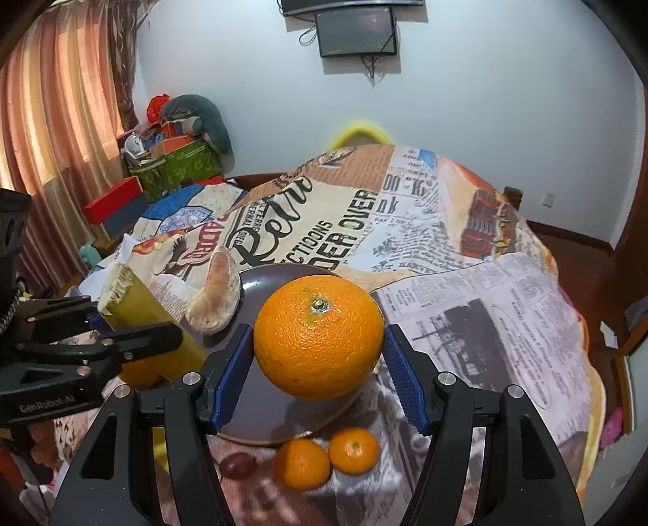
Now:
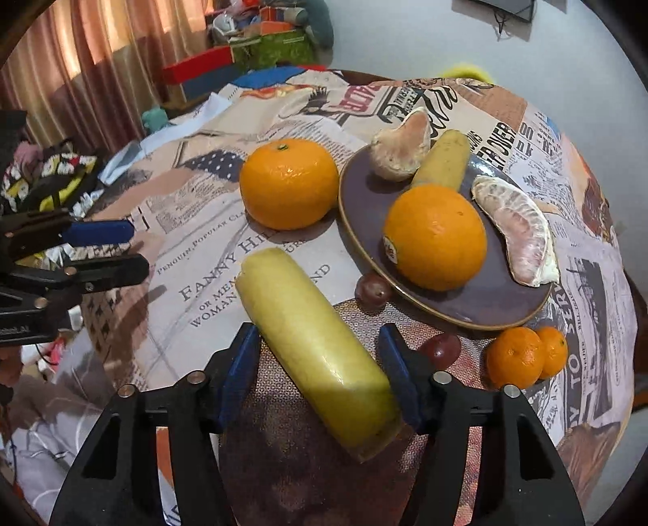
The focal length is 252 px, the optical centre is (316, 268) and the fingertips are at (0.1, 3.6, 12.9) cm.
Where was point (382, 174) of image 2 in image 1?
[207, 333]
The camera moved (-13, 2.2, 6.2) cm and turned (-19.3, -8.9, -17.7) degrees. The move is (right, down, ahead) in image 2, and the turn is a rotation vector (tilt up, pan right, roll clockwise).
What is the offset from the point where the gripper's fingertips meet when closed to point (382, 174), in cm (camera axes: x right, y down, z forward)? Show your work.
Same point in image 1: (207, 333)
Lens distortion: too large to triangulate
Depth by eye ≈ 17.5 cm
Right of the camera ≈ 4.9 cm
Down from the camera ≈ -7.1 cm
Offset = (right, down, depth) - fingertips = (4.9, -7.1, 17.5) - (0.1, 3.6, 12.9) = (4.8, -10.7, 4.6) cm
Between the fingers? no
